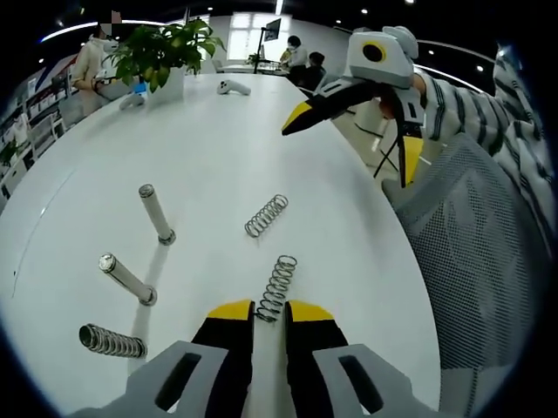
Compare the depth of the spot at pixel x=399, y=302 and the spot at pixel x=178, y=96. Which is farther? the spot at pixel x=178, y=96
Work out how far the spot at pixel x=193, y=242 is from the camera's viewpoint. Roughly is fine. about 6 inches
From where this photo was taken, how far away is the spot at pixel x=224, y=92? Roughly is fine. about 21 inches
What's the range from the camera to the spot at pixel x=330, y=201? Roughly is fine. about 8 inches
What is the true 3D distance from the spot at pixel x=183, y=206 to the spot at pixel x=193, y=242? Roughly is fine. about 2 inches
